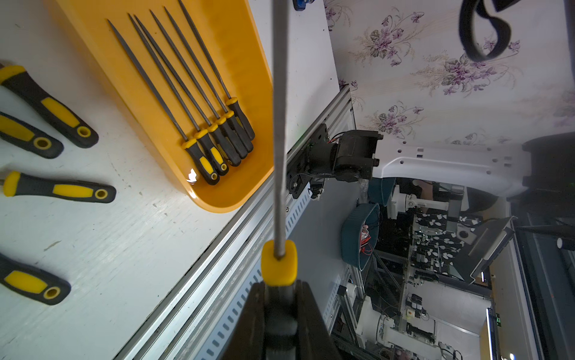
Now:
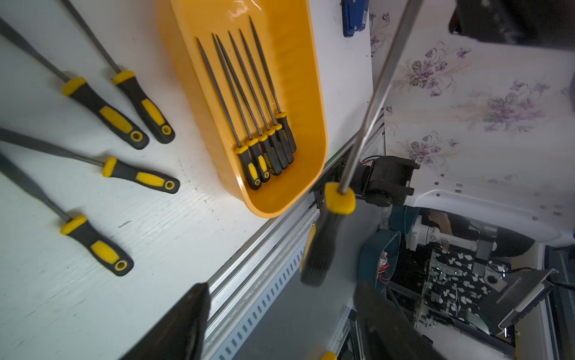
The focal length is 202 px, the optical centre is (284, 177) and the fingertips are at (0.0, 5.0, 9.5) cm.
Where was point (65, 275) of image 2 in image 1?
out of view
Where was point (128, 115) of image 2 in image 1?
[25, 119]
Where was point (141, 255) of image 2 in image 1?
[82, 275]
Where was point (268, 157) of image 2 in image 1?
[222, 147]
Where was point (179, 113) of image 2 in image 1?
[102, 112]
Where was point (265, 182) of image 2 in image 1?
[224, 175]
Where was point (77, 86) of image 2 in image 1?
out of view
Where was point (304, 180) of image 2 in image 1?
[264, 166]
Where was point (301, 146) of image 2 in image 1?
[259, 132]
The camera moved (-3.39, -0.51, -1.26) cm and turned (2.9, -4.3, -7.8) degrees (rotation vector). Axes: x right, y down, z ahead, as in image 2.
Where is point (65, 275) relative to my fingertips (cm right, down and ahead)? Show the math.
In image 1: out of view, so can't triangulate
Estimated depth ≈ 16.2 cm
Right of the camera ≈ -17.7 cm
Down from the camera ≈ 7.4 cm
Offset = (right, down, depth) - fingertips = (-17.7, 7.4, 16.2) - (0.0, 5.0, 9.5) = (-17.7, 2.4, 6.7) cm
Between the fingers? no
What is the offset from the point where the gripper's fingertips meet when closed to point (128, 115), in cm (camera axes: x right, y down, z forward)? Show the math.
In image 1: (25, 119)
Lens distortion: small
Without the rotation = (25, 119) rotated by (-2.9, 4.3, 7.8) degrees = (73, 104)
Parallax in x = 73 - 128 = -55 px
Pixels from centre = 73 - 284 = -211 px
Depth = (focal length × move right - pixels from centre × move ahead) / parallax = (202 × (-3.39) - (-211) × (-1.26)) / (-55) = (-684.78 - 265.86) / (-55) = -950.64 / (-55) = 17.3 cm
Right of the camera ≈ -13.4 cm
Down from the camera ≈ -5.0 cm
Offset = (right, down, depth) - fingertips = (-13.4, -5.0, 17.3) - (0.0, 5.0, 9.5) = (-13.4, -10.0, 7.8) cm
Between the fingers? no
